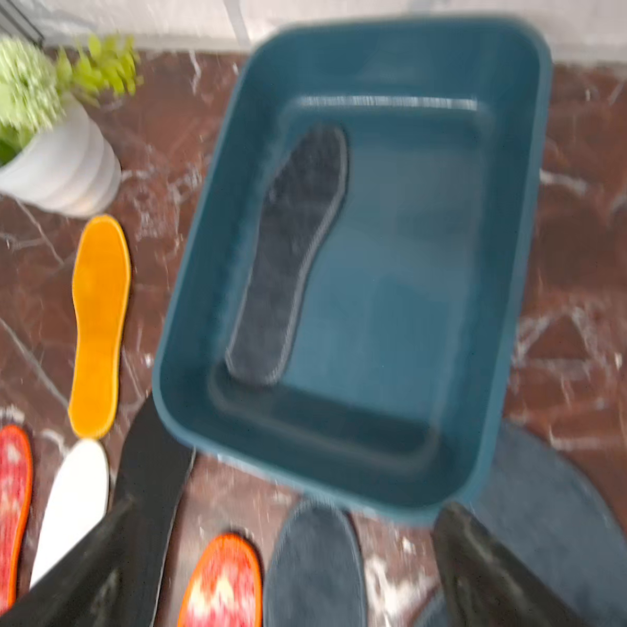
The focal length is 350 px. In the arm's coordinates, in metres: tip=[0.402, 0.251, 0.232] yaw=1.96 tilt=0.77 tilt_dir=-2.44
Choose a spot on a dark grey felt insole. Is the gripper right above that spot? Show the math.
Dark grey felt insole: at (304, 194)
Going straight down, the gripper lands at: (359, 451)
Error right in the image ≈ -0.042 m
Error up in the image ≈ 0.220 m
Image right, in the arm's axes = (cos(yaw), sin(yaw)) = (cos(1.96), sin(1.96)) = (-0.379, 0.925)
Image up, in the arm's axes = (-sin(yaw), cos(yaw)) = (-0.925, -0.379)
Move = error right · image right + error up · image up = -0.042 · (-0.379, 0.925) + 0.220 · (-0.925, -0.379) = (-0.188, -0.122) m
Target = tip + move = (0.402, 0.251) + (-0.188, -0.122) = (0.214, 0.129) m
Length of the move = √((-0.188)² + (-0.122)²) = 0.224 m
Lined up (within 0.02 m)? 0.224 ≥ 0.02, so no
